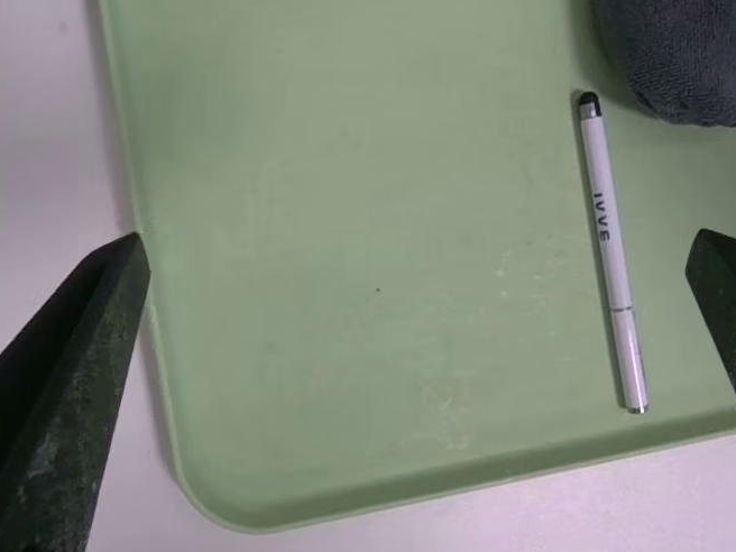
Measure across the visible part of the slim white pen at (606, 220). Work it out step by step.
True span ≈ 13.9 cm
Edges: (586, 92), (637, 413)
Span in pixels = sqrt((637 - 586)^2 + (413 - 92)^2) = 325 px
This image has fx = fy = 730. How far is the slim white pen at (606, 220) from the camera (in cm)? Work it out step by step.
Depth = focal length * true span / span in pixels = 730 * 13.9 / 325 = 31.2 cm
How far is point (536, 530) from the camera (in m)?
0.321
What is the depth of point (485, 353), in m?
0.307
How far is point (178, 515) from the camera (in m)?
0.291
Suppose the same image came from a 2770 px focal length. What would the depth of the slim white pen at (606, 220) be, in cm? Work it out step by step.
Depth = focal length * true span / span in pixels = 2770 * 13.9 / 325 = 118.5 cm
